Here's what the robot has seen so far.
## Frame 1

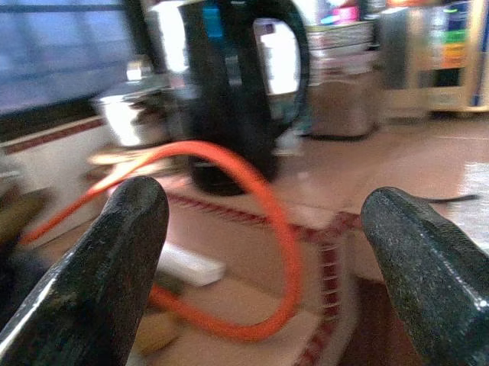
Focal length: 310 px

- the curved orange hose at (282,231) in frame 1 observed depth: 28 centimetres
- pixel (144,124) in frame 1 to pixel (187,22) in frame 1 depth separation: 17 centimetres
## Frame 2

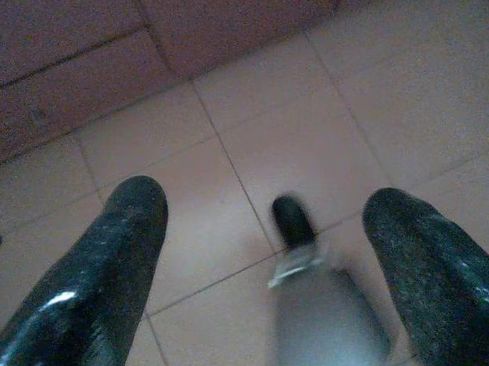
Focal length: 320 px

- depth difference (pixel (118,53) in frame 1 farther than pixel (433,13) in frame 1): 27 centimetres
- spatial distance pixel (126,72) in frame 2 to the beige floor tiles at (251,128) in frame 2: 28 centimetres
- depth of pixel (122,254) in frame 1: 7 centimetres
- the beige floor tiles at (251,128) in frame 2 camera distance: 70 centimetres
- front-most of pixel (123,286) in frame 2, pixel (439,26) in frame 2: pixel (123,286) in frame 2
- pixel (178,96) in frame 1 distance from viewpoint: 40 centimetres
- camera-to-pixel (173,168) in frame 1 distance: 54 centimetres
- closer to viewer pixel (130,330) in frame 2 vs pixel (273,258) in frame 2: pixel (130,330) in frame 2
